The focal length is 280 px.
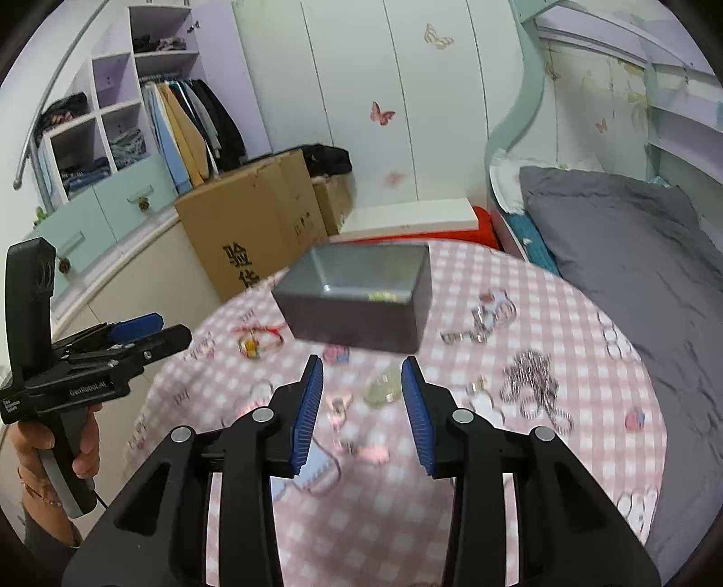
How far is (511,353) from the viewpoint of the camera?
0.229m

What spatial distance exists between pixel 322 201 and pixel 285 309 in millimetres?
990

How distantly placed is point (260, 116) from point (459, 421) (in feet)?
5.204

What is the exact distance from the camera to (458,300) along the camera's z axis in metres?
0.301

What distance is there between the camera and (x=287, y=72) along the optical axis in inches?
41.62

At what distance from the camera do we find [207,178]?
3.397ft

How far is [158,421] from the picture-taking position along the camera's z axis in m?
0.235

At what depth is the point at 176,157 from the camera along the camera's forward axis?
0.871m

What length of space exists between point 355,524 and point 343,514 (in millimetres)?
12

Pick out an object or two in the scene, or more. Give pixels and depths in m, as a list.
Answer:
- pale green pendant (384, 389): 0.233 m

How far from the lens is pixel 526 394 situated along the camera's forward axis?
0.192m

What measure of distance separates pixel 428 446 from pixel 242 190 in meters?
0.873

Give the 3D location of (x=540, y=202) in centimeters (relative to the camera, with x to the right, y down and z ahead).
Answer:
(69.1, -35.5, 87.6)

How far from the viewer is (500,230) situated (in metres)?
1.141

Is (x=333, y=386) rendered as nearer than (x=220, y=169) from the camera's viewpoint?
Yes

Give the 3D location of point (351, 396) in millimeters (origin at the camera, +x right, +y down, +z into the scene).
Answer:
(-8, 90, 234)

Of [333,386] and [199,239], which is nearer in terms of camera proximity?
[333,386]

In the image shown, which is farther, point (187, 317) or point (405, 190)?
point (405, 190)
